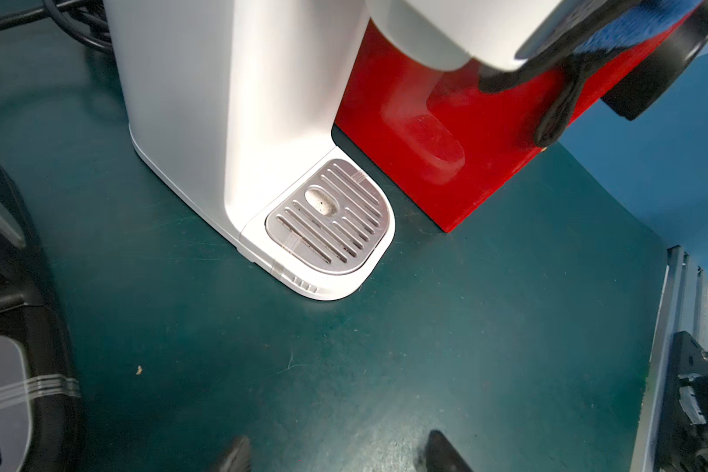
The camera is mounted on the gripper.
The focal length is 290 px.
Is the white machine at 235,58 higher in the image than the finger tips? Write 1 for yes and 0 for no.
1.
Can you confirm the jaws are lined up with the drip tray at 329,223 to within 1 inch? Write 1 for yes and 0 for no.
1
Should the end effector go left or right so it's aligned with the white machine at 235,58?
Looks like left.
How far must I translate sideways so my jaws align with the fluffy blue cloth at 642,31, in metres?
I'd say 0.135 metres right.
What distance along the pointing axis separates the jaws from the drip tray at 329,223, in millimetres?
130 millimetres from the fingertips.
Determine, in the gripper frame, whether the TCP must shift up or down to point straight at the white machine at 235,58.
Move up.
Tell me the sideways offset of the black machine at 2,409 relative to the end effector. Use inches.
It comes to 5.2 inches left.
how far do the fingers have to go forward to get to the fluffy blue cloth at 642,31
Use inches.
About 3.8 inches.
